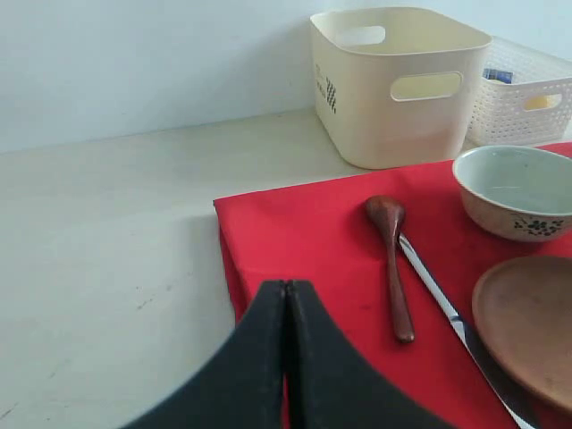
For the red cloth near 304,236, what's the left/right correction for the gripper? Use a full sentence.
The left/right gap between the gripper fingers and the red cloth near 304,236 measures 1.7 centimetres right.
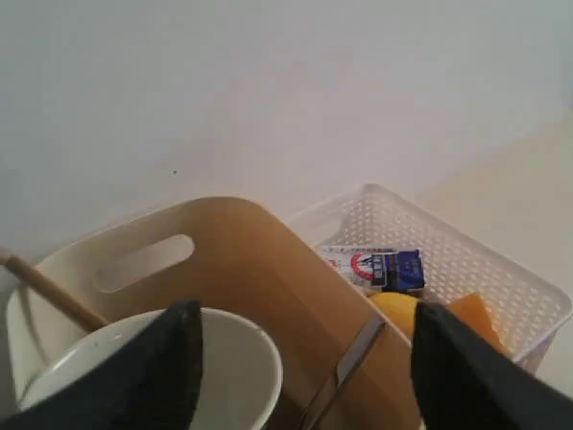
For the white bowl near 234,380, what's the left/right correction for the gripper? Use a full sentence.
The left/right gap between the gripper fingers and the white bowl near 234,380 measures 4.0 centimetres left.
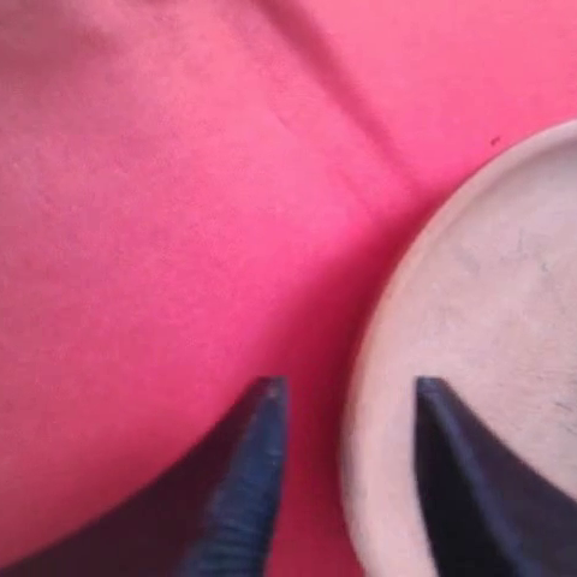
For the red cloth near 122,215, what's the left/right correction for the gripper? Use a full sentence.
The left/right gap between the gripper fingers and the red cloth near 122,215 measures 4.6 centimetres left.
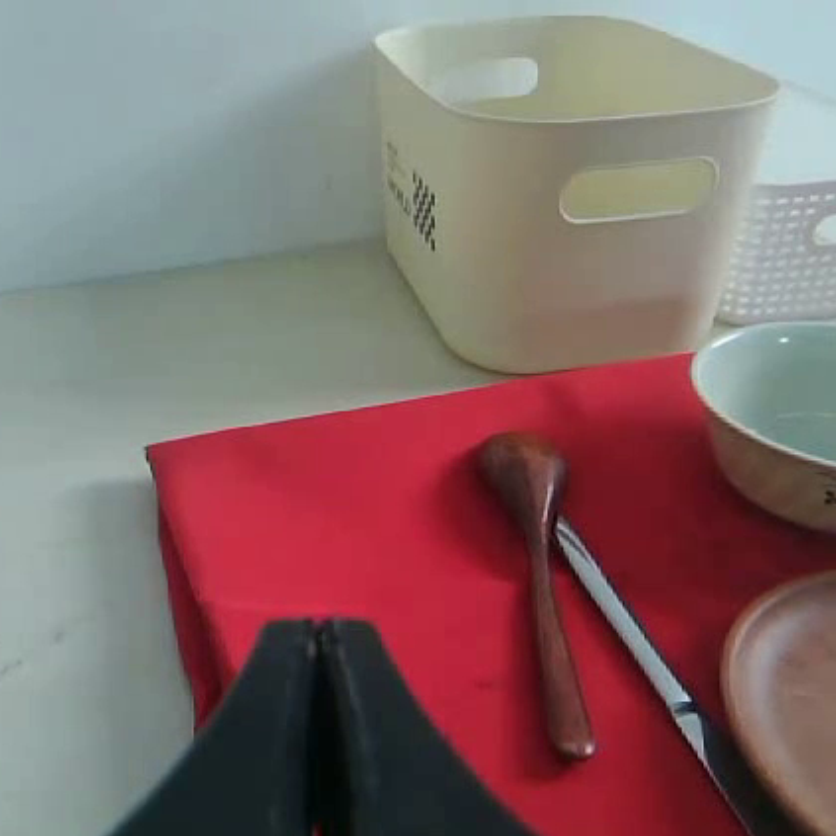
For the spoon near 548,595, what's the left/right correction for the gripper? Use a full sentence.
The left/right gap between the gripper fingers and the spoon near 548,595 measures 8.7 centimetres right.
